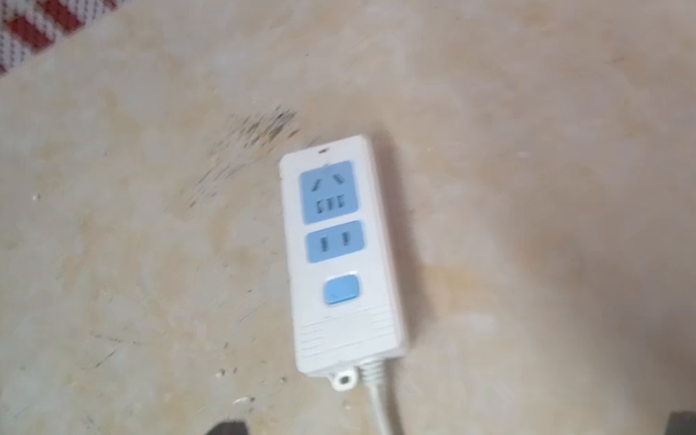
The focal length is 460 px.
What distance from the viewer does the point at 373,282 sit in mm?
259

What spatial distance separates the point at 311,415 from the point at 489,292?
0.399 ft

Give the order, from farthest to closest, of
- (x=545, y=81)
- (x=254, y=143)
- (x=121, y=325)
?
1. (x=254, y=143)
2. (x=121, y=325)
3. (x=545, y=81)

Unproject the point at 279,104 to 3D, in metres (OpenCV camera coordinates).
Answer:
(-0.047, -0.079, 0.360)

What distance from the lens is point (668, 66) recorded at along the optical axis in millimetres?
288

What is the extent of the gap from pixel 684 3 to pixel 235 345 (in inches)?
15.46

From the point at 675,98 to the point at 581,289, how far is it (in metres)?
0.15

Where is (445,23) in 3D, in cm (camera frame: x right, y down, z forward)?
(7.8, -14.2, 34.8)

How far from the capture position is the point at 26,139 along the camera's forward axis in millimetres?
406

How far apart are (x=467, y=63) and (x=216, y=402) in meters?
0.27

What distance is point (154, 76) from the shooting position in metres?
0.40

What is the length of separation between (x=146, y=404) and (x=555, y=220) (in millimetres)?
266

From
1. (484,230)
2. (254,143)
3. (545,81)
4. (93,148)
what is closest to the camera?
(484,230)

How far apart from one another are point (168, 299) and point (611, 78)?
1.085 ft

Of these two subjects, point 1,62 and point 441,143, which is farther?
point 1,62

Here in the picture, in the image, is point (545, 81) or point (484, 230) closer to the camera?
point (484, 230)

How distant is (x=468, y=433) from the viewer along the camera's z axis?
9.90 inches

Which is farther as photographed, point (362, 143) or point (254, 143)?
point (254, 143)

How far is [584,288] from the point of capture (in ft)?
0.84

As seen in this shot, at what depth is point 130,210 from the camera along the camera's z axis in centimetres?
35.9

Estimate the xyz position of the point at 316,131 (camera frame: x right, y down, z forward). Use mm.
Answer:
(-19, -59, 344)

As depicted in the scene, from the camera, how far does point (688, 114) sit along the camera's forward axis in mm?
273

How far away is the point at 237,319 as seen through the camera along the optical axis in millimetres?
311
